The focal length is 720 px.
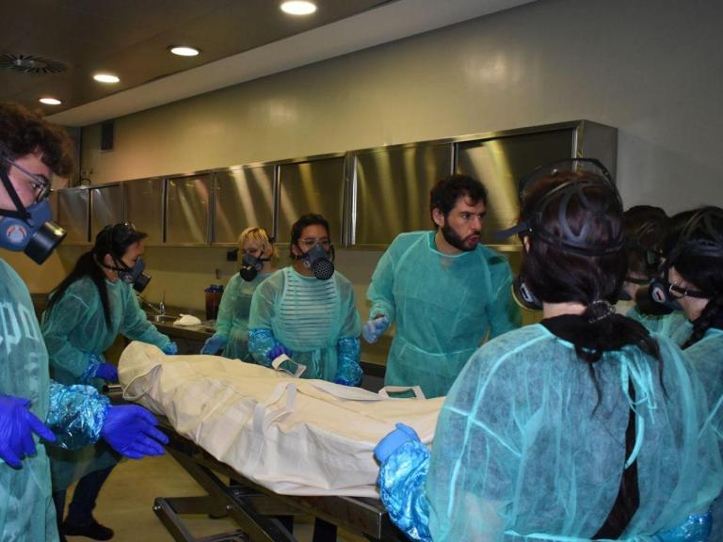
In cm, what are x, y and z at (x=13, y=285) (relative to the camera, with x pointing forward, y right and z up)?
(175, -87, -4)

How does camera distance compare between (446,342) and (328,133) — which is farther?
(328,133)

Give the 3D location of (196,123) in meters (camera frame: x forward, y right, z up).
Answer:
(6.92, -1.61, 1.44)

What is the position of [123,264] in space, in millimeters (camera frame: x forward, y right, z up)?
(3754, -1264, 32)

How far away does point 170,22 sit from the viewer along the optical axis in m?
4.03

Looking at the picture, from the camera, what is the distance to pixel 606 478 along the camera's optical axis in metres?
1.31

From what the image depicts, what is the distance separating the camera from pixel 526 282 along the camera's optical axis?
141 centimetres

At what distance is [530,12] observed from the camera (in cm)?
433

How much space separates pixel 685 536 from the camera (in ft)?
5.43

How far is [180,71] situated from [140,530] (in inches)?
127

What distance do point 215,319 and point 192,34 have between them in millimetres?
2914

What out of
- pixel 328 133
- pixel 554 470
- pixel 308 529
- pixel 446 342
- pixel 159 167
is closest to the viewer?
pixel 554 470

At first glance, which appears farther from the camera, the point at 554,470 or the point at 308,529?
the point at 308,529

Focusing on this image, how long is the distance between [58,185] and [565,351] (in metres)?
8.18

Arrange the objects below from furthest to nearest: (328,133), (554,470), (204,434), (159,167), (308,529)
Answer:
(159,167), (328,133), (308,529), (204,434), (554,470)

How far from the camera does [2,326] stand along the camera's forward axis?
5.43 ft

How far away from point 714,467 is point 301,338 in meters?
2.49

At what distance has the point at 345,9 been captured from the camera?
388 cm

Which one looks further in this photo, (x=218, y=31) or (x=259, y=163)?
(x=259, y=163)

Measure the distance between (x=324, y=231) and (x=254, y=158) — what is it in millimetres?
2658

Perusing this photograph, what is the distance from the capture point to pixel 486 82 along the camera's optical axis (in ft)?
15.0

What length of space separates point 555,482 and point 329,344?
8.70 ft

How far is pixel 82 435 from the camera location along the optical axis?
195 centimetres
